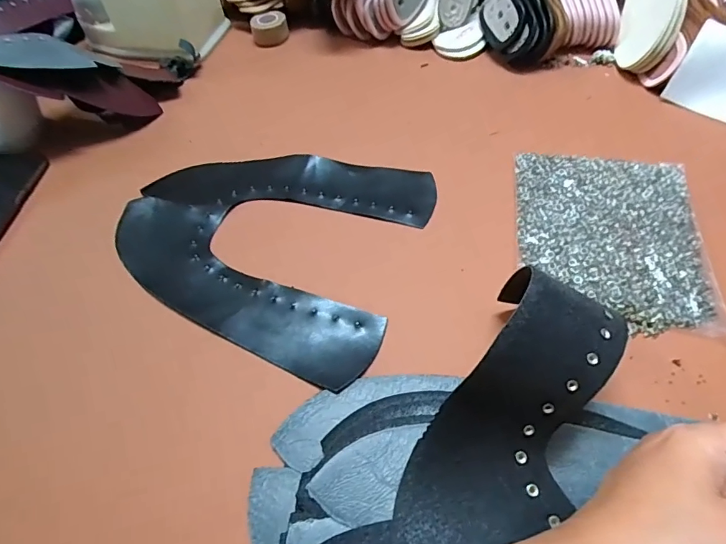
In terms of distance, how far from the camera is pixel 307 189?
0.438 m

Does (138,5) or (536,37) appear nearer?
(536,37)

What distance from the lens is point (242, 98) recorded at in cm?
54.5

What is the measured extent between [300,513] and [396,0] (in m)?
0.569

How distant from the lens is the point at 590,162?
41.5 cm

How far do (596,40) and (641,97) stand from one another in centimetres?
10.1

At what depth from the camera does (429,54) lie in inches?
22.57

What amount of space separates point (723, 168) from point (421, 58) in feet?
1.146

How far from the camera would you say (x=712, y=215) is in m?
0.401

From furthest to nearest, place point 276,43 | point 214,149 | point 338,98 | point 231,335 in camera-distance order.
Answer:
1. point 276,43
2. point 338,98
3. point 214,149
4. point 231,335

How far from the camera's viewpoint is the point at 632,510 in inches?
7.29

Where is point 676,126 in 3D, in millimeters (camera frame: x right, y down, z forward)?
(319, -148, 462)

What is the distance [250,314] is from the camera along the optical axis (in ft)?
1.159

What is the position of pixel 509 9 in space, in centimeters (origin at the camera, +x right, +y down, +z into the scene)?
(17.1, -30.7, 53.0)

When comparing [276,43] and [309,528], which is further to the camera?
[276,43]

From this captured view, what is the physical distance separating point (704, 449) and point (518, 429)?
0.263ft

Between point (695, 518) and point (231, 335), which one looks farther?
point (231, 335)

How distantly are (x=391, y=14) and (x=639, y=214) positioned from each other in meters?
0.389

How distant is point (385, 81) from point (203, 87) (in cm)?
22.5

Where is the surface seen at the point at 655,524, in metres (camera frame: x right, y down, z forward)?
(0.115, 0.099, 0.178)

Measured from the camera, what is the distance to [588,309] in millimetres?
250

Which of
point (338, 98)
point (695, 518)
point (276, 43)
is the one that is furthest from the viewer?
point (276, 43)

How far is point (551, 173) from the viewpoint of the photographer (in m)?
0.413
